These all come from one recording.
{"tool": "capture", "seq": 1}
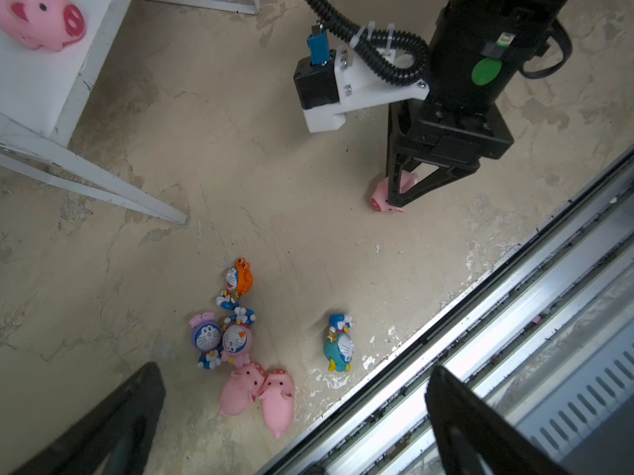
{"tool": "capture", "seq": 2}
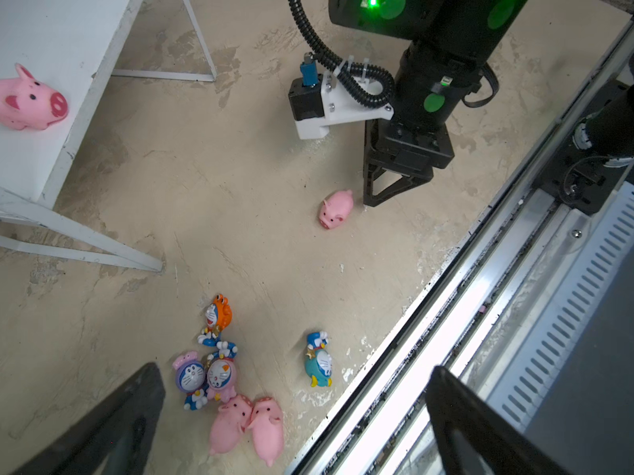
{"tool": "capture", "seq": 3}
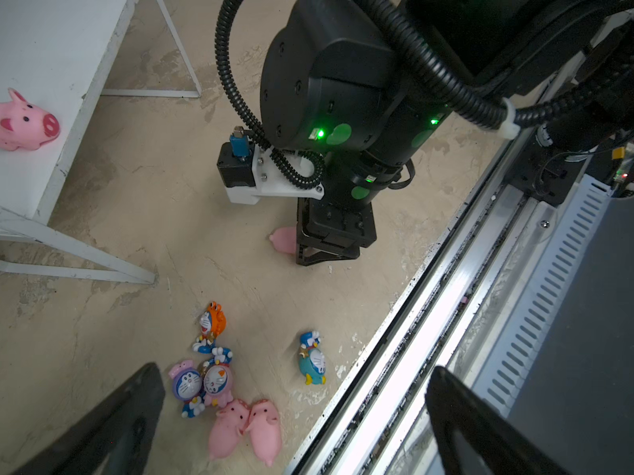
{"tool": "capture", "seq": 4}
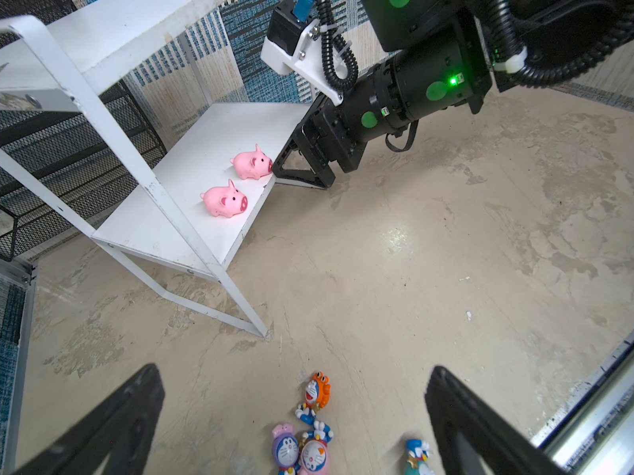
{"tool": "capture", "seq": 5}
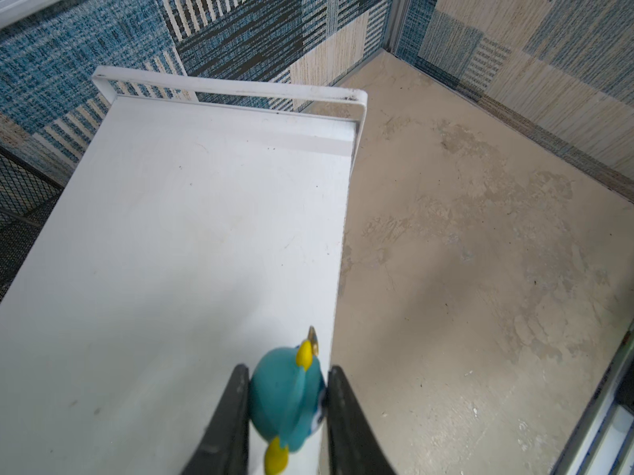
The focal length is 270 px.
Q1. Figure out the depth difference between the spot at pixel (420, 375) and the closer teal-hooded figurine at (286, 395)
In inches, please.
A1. 14.6

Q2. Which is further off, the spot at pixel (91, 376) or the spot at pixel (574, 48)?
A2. spot at pixel (574, 48)

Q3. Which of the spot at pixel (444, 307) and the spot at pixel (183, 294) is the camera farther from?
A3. spot at pixel (444, 307)

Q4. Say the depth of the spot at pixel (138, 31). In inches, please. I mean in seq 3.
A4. 18.1

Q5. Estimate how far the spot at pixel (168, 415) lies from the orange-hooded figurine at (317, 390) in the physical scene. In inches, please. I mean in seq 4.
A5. 7.9

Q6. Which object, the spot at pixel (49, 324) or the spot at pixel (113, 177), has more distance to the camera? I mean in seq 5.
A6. spot at pixel (113, 177)

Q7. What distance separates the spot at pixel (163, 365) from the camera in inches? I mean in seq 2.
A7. 11.4

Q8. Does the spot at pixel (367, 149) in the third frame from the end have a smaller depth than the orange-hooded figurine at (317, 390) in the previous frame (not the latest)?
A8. yes

